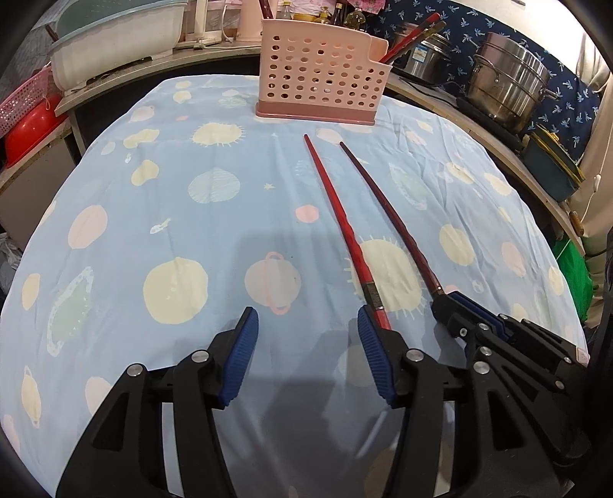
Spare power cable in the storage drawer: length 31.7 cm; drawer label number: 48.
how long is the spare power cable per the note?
The spare power cable is 31.7 cm long.

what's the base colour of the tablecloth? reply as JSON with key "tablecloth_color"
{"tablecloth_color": "light blue"}

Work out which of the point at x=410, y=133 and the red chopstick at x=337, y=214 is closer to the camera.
The red chopstick at x=337, y=214.

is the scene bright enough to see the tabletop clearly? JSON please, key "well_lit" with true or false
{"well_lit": true}

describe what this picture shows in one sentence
A black gripper with blue fingertips is over a table with a spotted cloth, where two red and black chopsticks lie in front of a pink perforated holder, with pots and kitchen items behind.

